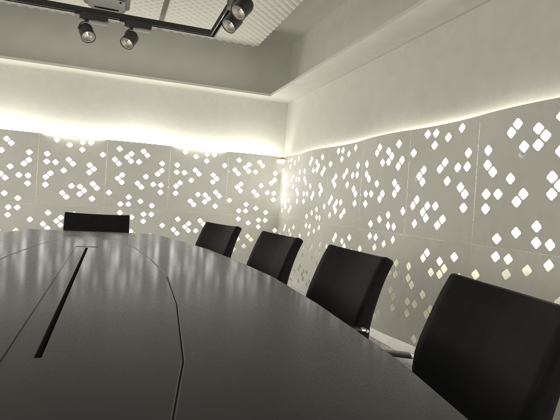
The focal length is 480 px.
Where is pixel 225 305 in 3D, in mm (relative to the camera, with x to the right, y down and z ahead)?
(-127, 221, 1121)

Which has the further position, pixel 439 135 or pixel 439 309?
pixel 439 135

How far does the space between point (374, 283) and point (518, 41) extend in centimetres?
159

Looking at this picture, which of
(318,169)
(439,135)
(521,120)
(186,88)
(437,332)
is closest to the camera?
(437,332)

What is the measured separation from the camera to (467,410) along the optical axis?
3.20ft

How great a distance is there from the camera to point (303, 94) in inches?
193

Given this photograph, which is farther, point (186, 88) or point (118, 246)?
point (186, 88)

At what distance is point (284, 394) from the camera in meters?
0.62

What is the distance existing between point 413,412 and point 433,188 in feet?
7.57

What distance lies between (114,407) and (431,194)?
247cm

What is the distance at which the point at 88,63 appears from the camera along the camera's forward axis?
186 inches

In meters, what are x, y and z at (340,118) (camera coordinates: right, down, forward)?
(0.52, -0.78, 4.11)

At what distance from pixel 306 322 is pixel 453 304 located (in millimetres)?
372

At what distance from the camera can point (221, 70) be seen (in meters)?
5.14

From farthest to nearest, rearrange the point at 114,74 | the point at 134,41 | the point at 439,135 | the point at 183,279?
the point at 114,74, the point at 134,41, the point at 439,135, the point at 183,279

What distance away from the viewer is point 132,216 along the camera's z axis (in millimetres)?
4890

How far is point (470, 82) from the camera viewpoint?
2.63 meters

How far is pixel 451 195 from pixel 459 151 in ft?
0.77

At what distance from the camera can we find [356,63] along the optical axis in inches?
147

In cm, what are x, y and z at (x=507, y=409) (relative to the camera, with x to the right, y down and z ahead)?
(40, 35, 84)

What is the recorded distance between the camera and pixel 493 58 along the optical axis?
97.5 inches

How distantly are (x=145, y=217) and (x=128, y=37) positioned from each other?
204 centimetres

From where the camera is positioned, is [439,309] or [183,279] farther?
[183,279]
